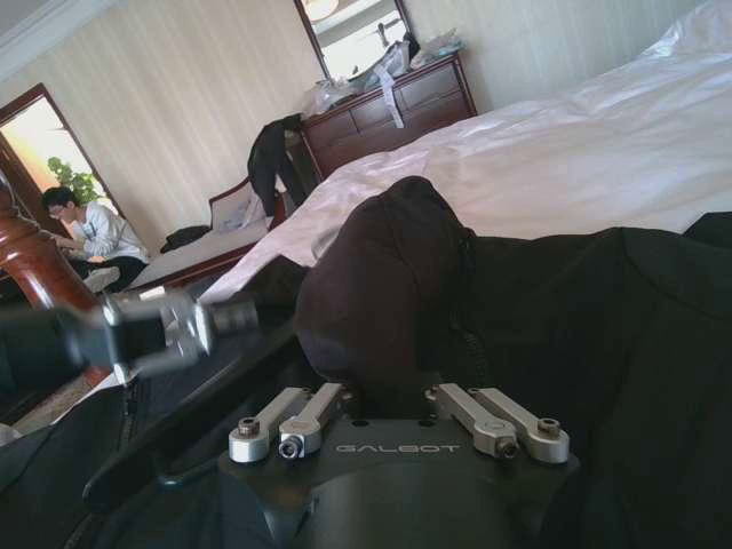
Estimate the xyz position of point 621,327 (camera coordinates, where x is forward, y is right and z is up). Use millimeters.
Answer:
(262, 153, -30)

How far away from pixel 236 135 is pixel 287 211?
1096 millimetres

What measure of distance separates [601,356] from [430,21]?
3.445 m

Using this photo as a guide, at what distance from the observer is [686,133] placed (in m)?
0.533

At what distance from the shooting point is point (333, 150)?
317.6 cm

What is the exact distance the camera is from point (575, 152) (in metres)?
0.636

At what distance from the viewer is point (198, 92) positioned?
365.7cm

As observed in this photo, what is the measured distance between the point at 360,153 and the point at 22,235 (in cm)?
259.2

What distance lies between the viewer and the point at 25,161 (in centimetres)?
434.0

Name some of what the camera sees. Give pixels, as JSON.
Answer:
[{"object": "clothes hanger", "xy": [173, 453]}, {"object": "bunched collar", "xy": [383, 276]}]

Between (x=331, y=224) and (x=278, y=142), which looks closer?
(x=331, y=224)

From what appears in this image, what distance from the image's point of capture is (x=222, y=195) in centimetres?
394.4

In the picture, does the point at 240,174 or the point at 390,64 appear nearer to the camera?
the point at 390,64

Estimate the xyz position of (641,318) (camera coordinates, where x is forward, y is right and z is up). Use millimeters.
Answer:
(259, 163, -24)

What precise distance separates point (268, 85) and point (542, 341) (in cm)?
370.2

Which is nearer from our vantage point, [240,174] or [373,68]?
[373,68]

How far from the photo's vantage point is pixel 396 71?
2.902 metres

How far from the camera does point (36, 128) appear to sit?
4.158 meters
